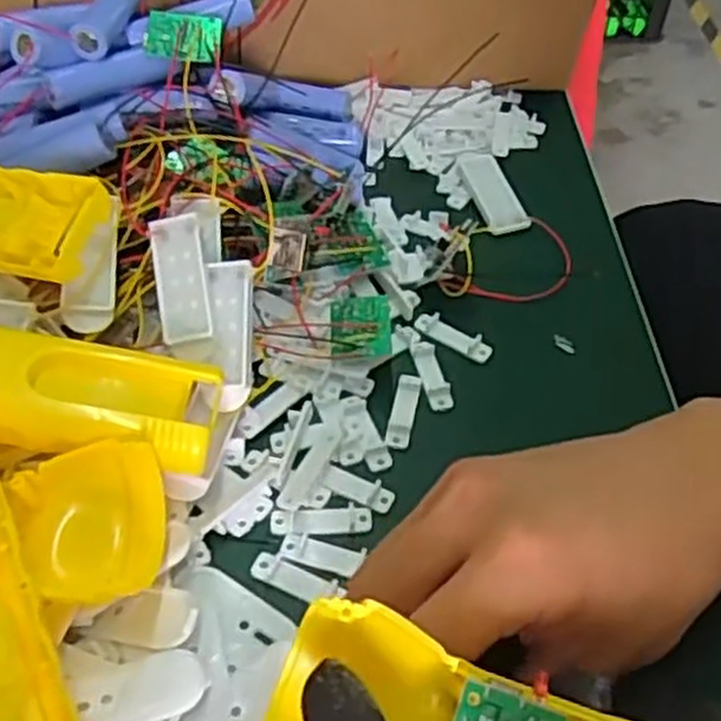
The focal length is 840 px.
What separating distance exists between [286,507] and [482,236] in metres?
0.183

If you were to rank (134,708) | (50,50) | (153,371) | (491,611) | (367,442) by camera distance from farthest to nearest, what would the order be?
(50,50)
(367,442)
(153,371)
(134,708)
(491,611)

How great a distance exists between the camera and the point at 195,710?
0.259 metres

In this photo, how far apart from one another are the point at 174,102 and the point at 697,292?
272mm

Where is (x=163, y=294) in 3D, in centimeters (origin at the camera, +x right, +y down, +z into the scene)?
(-7.6, -2.6, 32.9)

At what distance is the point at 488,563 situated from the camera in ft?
0.734

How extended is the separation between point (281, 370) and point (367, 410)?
40 millimetres

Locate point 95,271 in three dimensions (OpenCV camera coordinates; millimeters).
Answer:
(-105, -36, 336)

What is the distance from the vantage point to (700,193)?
165.0 centimetres

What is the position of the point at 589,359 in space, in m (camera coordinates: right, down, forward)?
(0.103, 0.000, 0.375)

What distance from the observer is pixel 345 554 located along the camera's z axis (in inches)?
12.09

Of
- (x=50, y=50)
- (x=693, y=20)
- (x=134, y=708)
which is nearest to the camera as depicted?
(x=134, y=708)

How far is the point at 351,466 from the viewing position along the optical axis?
0.334 metres

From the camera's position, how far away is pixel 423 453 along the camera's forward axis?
341mm

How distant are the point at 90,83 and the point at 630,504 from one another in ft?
0.999

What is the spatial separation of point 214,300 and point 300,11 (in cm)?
20.3

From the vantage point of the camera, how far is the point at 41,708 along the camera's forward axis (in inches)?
9.28

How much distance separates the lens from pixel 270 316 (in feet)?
1.210

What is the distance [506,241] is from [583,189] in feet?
0.201

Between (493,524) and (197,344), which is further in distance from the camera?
(197,344)

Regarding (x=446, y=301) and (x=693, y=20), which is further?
(x=693, y=20)

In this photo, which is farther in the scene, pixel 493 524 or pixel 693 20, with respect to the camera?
pixel 693 20

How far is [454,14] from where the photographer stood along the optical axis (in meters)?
0.456
